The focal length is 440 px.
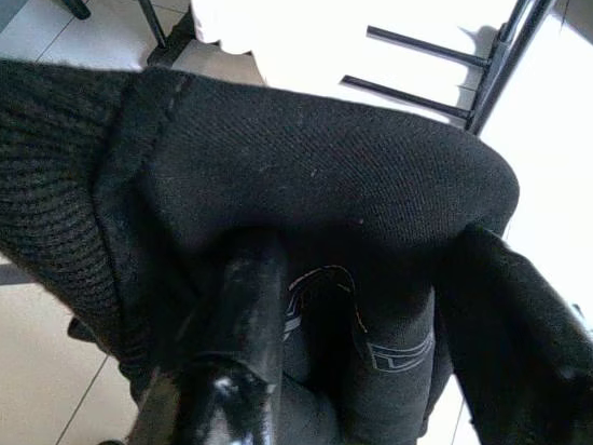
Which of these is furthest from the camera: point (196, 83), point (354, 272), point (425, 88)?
point (425, 88)

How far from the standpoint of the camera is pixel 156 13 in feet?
3.058

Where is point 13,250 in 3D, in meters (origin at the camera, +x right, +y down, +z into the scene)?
(-0.050, 0.005, 0.075)

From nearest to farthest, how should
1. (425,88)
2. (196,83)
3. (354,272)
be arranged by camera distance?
1. (196,83)
2. (354,272)
3. (425,88)

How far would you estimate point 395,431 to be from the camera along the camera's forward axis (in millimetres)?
147

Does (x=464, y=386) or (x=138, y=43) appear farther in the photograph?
(x=138, y=43)

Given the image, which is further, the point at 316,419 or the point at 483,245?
the point at 316,419

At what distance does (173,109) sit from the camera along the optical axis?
0.230 feet

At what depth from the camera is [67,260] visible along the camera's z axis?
0.076 m

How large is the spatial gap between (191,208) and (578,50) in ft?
3.538

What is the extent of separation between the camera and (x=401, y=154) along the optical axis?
0.275 ft

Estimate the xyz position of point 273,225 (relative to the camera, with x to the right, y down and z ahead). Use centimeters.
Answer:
(-0.5, 0.1, 9.2)

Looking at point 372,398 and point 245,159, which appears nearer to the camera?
point 245,159

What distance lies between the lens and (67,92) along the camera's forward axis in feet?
0.213

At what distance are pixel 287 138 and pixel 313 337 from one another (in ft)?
0.235

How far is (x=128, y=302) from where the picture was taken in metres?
0.089

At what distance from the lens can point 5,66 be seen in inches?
2.46

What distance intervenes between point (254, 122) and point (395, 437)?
4.95 inches

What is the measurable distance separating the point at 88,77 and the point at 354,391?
4.46 inches

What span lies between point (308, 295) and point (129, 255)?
52mm

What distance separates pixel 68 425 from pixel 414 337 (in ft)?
2.419

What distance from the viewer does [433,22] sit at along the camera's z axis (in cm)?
92.9

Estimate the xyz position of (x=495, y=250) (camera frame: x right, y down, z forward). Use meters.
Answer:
(0.039, 0.005, 0.085)
